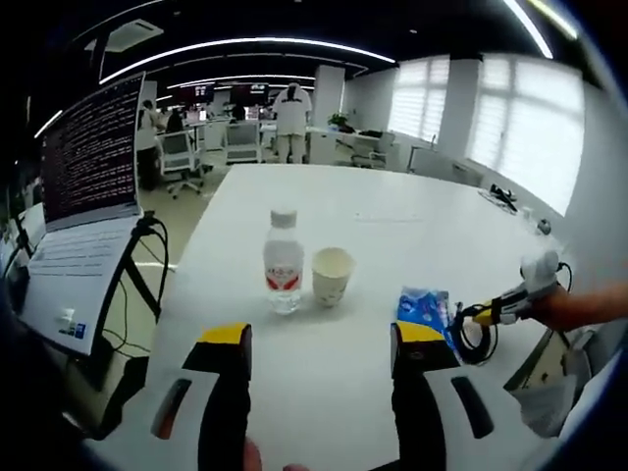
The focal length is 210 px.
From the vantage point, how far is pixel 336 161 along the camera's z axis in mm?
3626

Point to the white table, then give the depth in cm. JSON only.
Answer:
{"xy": [412, 211], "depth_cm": 73.3}

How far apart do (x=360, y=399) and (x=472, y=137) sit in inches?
133.87

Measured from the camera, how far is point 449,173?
1.717m

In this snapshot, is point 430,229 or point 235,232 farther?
point 430,229

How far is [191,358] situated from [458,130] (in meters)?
3.678

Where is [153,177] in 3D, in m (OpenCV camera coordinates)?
(-2.639, -0.904, 2.397)

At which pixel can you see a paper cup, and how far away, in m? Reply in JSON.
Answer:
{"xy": [332, 276], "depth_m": 0.294}

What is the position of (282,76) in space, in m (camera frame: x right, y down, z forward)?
(-1.174, -4.783, 4.867)

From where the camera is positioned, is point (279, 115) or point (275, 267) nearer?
point (275, 267)

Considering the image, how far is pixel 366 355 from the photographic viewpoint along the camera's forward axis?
26.8cm

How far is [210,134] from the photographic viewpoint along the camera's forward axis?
4.362m

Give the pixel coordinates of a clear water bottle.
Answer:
[283,262]

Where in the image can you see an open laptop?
[82, 197]

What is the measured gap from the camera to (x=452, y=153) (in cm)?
267.6

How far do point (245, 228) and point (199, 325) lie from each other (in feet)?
0.967

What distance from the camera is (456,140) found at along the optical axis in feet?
8.333

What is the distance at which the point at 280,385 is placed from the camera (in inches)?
8.59

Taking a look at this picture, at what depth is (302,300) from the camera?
0.348m

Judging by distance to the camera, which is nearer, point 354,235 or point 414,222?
point 354,235

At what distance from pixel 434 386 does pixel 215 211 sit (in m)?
0.645
